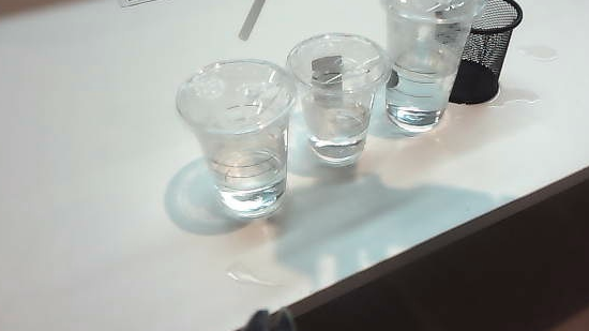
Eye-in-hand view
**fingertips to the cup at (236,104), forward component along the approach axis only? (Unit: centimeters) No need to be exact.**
28 centimeters.

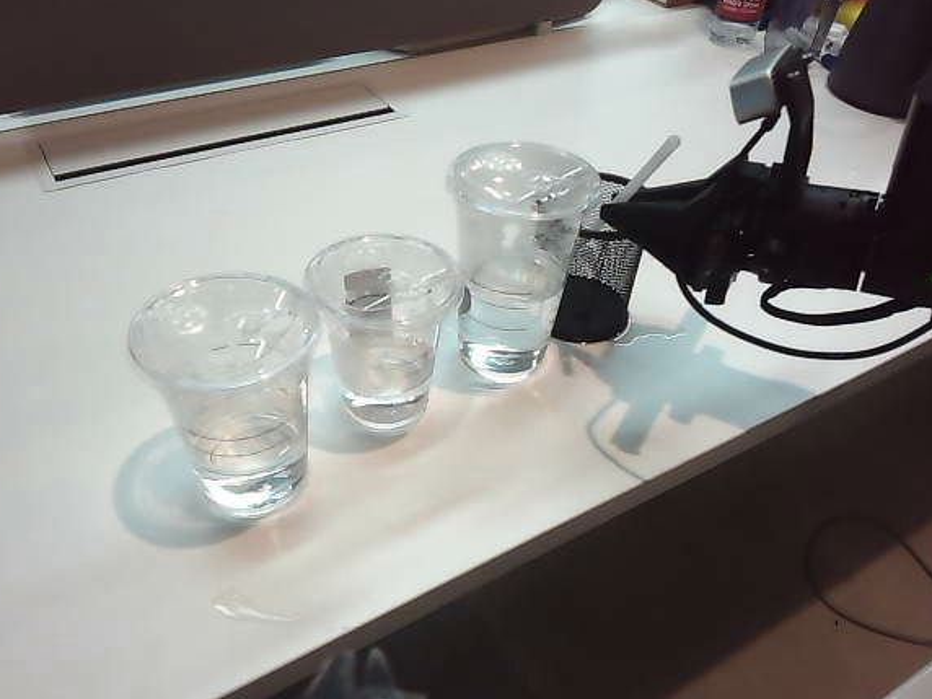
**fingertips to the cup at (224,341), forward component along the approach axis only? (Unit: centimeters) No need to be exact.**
27 centimeters.

